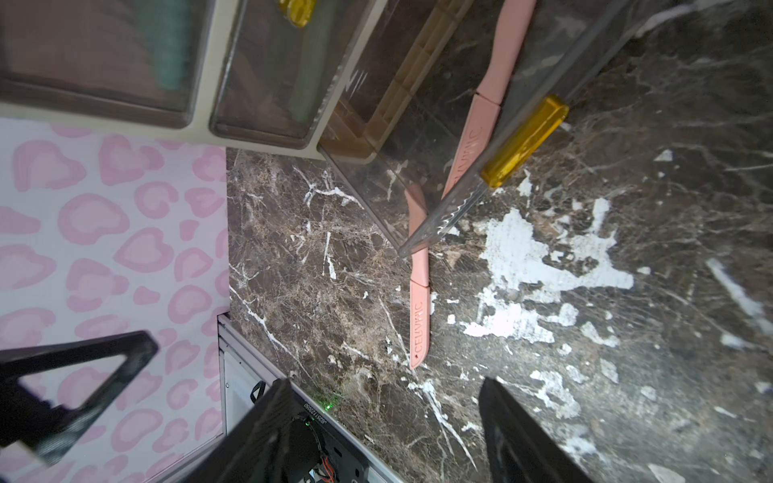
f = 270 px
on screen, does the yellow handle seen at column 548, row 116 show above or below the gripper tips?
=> above
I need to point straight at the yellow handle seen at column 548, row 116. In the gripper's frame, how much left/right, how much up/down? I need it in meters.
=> right: 0.081 m, up: 0.080 m
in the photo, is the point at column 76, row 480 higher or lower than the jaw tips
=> lower
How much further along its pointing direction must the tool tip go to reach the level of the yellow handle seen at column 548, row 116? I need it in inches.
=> 3.3 in
